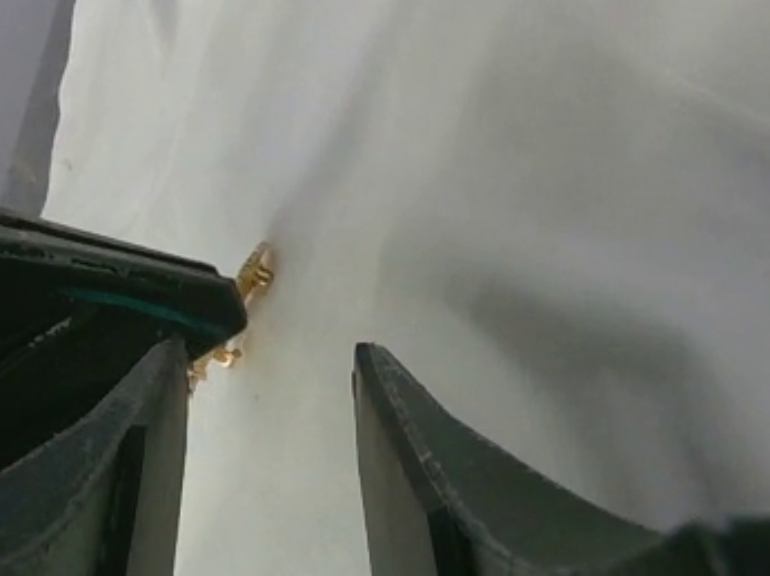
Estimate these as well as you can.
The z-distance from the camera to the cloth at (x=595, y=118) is 14.0 cm.
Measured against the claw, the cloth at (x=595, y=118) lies right.
